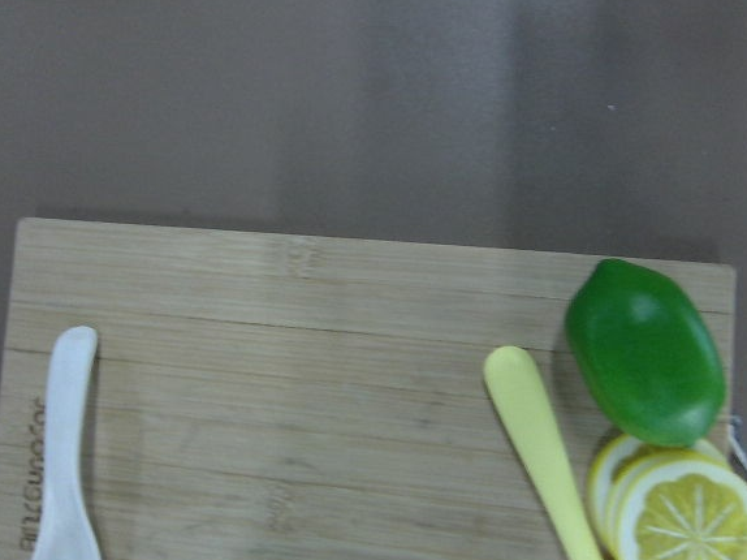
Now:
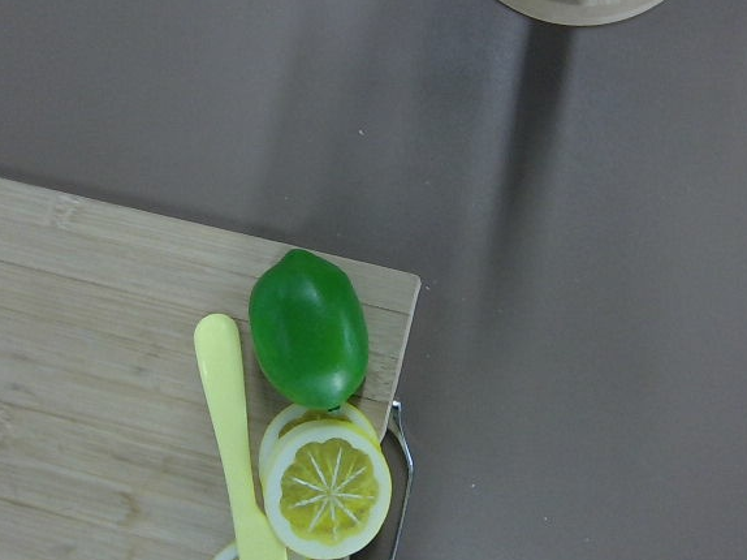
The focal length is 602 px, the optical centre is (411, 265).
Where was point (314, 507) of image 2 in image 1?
[680, 557]
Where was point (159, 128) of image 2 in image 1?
[377, 145]
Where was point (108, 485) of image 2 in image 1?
[416, 557]
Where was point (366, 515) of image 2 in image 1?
[746, 559]
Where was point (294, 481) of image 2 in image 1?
[649, 529]
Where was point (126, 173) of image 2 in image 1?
[352, 202]
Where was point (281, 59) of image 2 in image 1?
[501, 40]
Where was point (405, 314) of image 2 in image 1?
[724, 313]
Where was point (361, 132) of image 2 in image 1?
[613, 107]
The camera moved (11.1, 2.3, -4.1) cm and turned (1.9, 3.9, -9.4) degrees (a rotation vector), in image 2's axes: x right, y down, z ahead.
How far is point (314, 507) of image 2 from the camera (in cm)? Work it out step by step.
Match in image 1: (680, 557)
Lens distortion: small
Without the rotation = (680, 557) rotated by (-1.9, -3.9, 9.4) degrees = (585, 611)
Parallax in x = 585 - 314 = 271 px
Pixels from centre = 585 - 411 = 174 px
Depth = (focal length * move right - pixels from centre * move ahead) / parallax = (602 * 11.1 - 174 * (-4.1)) / 271 = (6682.2 - (-713.4)) / 271 = 7395.6 / 271 = 27.3 cm
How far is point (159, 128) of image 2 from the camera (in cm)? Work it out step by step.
Match in image 1: (377, 145)
Lens distortion: small
Without the rotation = (377, 145) rotated by (-1.9, -3.9, 9.4) degrees = (355, 158)
Parallax in x = 355 - 159 = 196 px
Pixels from centre = 355 - 411 = -56 px
Depth = (focal length * move right - pixels from centre * move ahead) / parallax = (602 * 11.1 - (-56) * (-4.1)) / 196 = (6682.2 - 229.6) / 196 = 6452.6 / 196 = 32.9 cm
